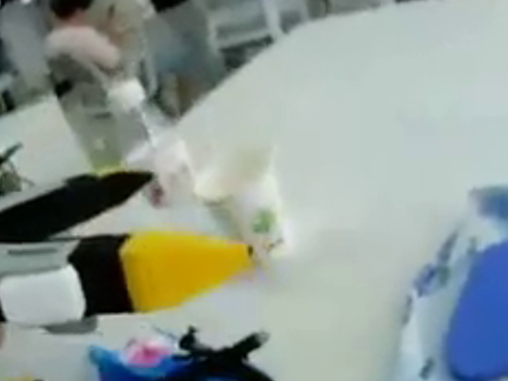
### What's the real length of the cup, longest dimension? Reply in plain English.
86 mm.

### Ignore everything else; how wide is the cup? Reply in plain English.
Looks like 53 mm.

